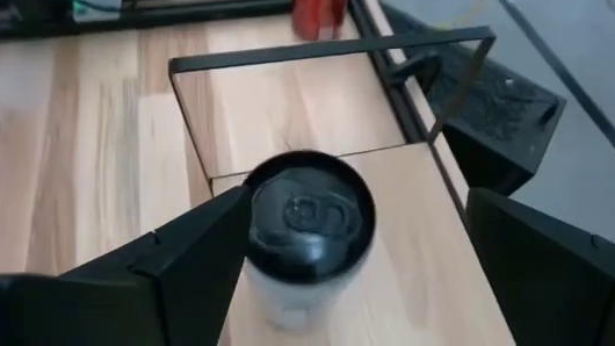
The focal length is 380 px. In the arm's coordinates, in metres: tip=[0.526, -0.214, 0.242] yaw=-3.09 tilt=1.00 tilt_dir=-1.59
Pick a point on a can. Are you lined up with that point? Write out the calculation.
Can: pixel (303, 223)
Where the gripper would land, going straight down: (343, 248)
Gap right in the image ≈ -0.015 m
Gap up in the image ≈ 0.008 m
Image right, in the arm's axes = (cos(yaw), sin(yaw)) = (cos(-3.09), sin(-3.09)) = (-0.999, -0.052)
Image up, in the arm's axes = (-sin(yaw), cos(yaw)) = (0.052, -0.999)
Move = gap right × image right + gap up × image up = -0.015 × (-0.999, -0.052) + 0.008 × (0.052, -0.999) = (0.015, -0.007) m
Goal = tip + move = (0.526, -0.214) + (0.015, -0.007) = (0.541, -0.221) m
Distance to move = √(0.015² + (-0.007)²) = 0.017 m
Lined up (within 0.02 m)? 0.017 < 0.02, so yes
